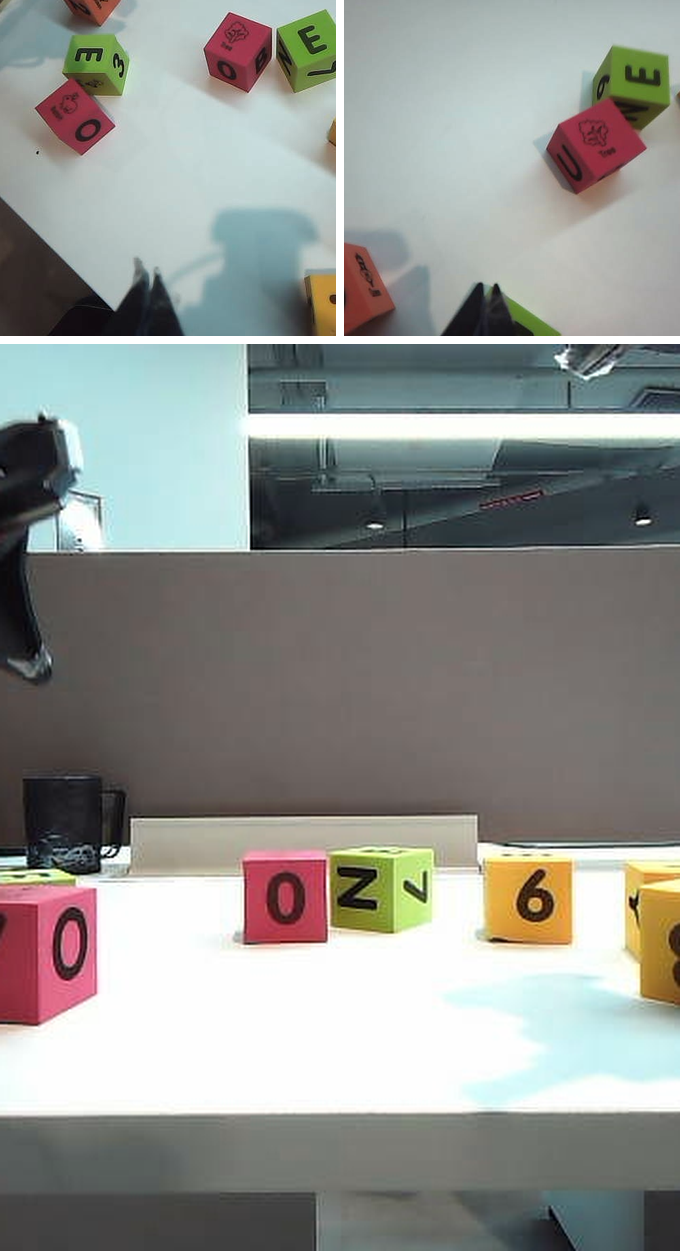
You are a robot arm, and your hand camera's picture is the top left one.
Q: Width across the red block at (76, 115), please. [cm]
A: 6.9 cm
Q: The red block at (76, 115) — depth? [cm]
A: 38.0 cm
